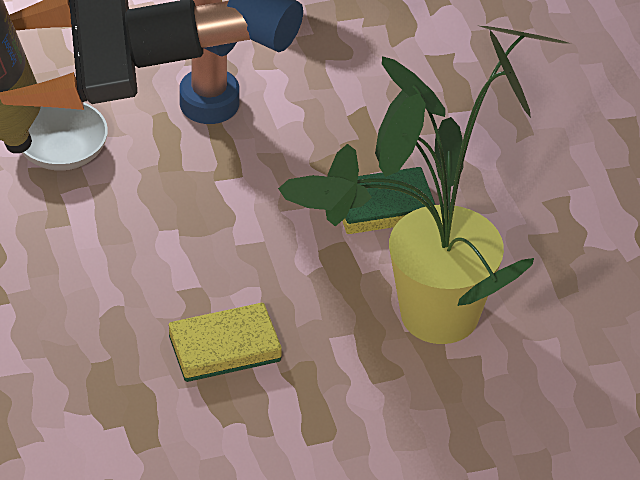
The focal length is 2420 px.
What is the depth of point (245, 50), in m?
3.12
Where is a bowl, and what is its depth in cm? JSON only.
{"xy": [66, 137], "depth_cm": 300.0}
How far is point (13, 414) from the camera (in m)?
2.70
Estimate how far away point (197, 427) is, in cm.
269.9
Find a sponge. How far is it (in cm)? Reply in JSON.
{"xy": [224, 342], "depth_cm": 275.3}
